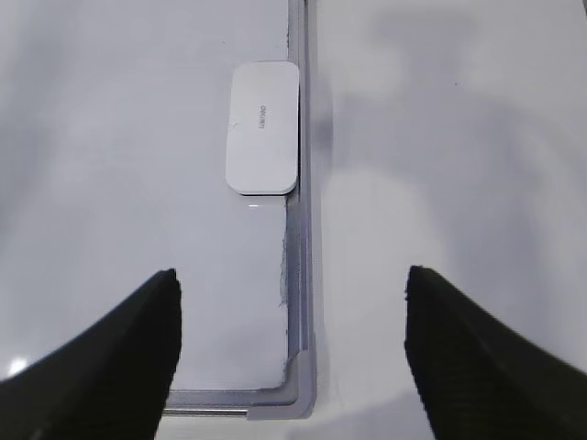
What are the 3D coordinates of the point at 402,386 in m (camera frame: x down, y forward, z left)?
(0.140, 0.347, -0.082)

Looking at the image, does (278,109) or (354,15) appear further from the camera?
(354,15)

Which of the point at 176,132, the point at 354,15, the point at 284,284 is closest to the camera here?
the point at 284,284

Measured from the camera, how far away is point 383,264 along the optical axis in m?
0.381

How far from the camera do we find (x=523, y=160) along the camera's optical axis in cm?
40.9

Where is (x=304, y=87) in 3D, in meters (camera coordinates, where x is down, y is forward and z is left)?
(-0.112, 0.436, -0.008)

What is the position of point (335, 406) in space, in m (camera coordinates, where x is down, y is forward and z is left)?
(0.155, 0.344, -0.030)

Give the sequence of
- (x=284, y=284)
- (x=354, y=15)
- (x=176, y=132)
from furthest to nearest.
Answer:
1. (x=354, y=15)
2. (x=176, y=132)
3. (x=284, y=284)

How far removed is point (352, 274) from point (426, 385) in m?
0.274

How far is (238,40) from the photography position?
46.4 cm

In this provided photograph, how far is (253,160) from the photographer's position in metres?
0.382

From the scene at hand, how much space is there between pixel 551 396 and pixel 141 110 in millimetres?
434

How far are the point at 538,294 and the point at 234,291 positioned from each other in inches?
9.72

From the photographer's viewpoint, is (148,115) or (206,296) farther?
(148,115)

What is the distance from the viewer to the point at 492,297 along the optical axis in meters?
0.367

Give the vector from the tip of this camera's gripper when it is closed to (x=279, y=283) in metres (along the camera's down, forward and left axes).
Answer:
(0.041, 0.249, 0.012)

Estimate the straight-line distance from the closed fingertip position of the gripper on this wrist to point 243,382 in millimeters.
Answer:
251

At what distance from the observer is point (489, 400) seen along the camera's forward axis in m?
0.076

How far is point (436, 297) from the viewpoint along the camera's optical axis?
99 millimetres

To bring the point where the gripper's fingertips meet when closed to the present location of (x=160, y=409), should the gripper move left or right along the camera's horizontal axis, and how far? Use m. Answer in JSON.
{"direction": "left", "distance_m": 0.030}

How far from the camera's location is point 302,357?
0.341 metres

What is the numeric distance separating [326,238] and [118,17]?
0.326m

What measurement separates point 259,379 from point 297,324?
5.0 centimetres

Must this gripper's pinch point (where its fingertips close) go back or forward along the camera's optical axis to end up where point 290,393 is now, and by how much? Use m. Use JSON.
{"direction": "forward", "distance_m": 0.213}

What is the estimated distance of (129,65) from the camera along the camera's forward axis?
459 millimetres

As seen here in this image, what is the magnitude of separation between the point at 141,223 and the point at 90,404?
0.343 metres
